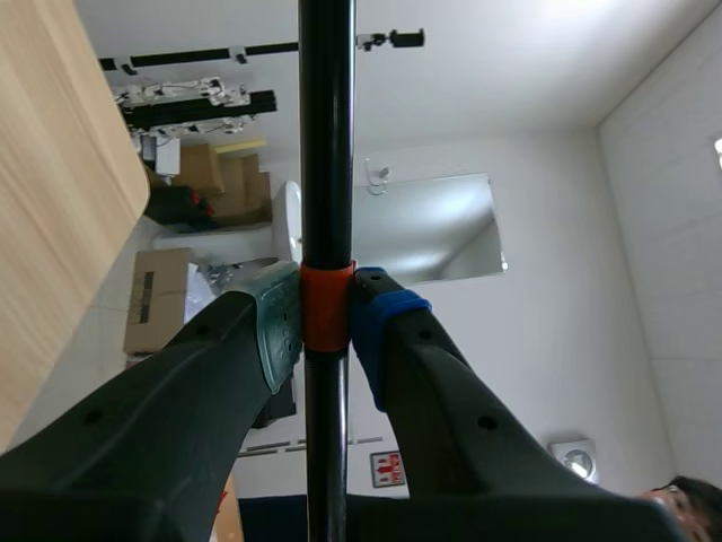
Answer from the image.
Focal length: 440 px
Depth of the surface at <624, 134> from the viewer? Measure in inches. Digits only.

90.3

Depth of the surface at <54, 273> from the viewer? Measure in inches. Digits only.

15.5

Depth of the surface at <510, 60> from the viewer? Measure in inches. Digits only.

73.4

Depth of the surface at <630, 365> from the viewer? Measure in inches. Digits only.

93.0

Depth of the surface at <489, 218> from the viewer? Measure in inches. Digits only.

99.2

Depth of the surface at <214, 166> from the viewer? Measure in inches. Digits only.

83.1

